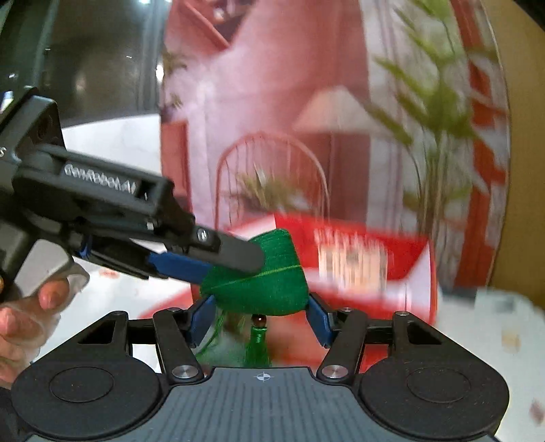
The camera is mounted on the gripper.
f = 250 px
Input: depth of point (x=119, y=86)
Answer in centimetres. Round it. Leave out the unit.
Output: 111
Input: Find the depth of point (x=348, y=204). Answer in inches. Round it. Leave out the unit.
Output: 27
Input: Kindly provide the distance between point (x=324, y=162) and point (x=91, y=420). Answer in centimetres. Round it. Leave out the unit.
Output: 73
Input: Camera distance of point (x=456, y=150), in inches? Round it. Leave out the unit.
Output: 19
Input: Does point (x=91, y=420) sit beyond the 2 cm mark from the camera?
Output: Yes
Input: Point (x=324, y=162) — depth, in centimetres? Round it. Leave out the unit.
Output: 68
